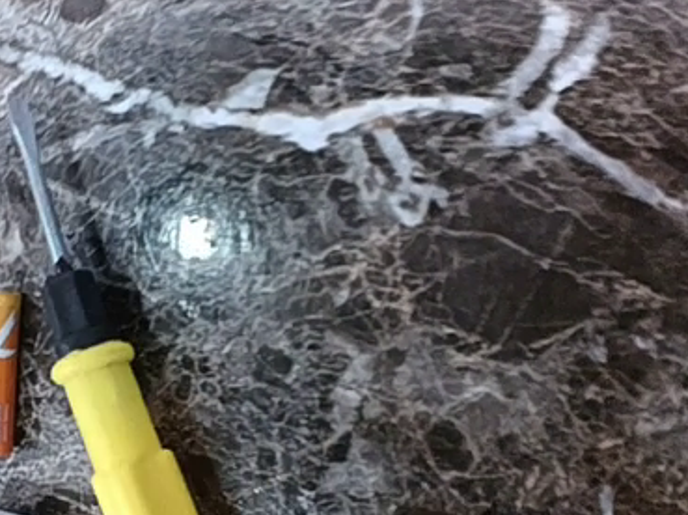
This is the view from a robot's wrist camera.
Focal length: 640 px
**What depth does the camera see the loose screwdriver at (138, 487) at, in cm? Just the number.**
12.1

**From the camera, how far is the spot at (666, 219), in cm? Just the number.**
11.1

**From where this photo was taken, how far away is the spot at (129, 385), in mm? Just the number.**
129

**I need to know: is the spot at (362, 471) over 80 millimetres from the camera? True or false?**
true

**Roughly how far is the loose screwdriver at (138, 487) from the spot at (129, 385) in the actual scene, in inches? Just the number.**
0.9

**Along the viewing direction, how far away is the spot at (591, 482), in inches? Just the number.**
4.4

